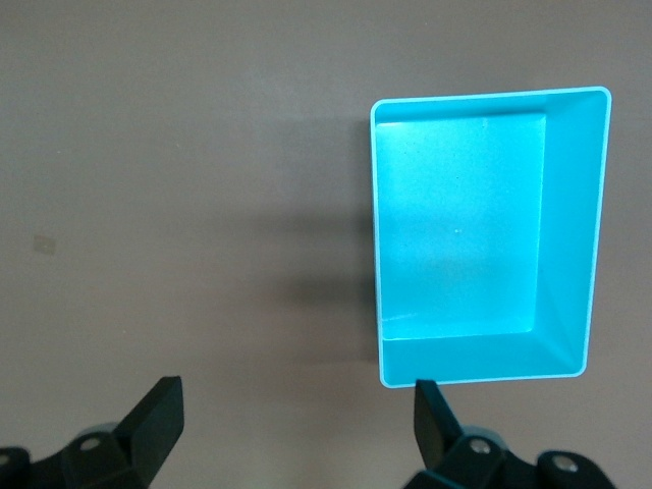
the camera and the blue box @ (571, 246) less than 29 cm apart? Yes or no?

no

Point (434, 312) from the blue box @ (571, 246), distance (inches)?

roughly 7.3 in

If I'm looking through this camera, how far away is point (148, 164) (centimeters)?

roughly 49.9 cm

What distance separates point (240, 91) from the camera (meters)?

roughly 0.482 m

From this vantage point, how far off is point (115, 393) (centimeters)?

roughly 56.7 cm

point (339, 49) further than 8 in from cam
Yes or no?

yes

